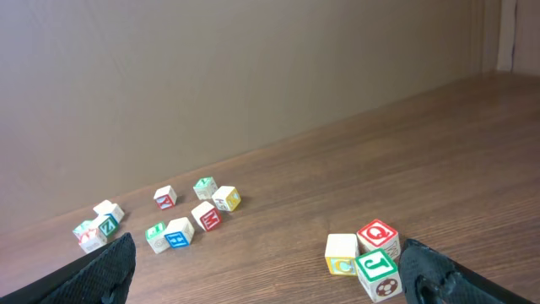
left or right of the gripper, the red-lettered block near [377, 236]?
Right.
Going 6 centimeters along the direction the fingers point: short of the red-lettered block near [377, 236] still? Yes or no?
Yes.
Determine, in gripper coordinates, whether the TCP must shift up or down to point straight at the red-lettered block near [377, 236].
Down.
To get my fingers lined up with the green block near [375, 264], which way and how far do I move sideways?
9.9 centimeters right.
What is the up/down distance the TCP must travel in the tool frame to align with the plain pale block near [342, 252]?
13.5 centimeters down.
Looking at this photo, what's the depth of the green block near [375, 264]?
25.0 centimeters.
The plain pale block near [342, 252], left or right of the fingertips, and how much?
7.4 centimeters right.
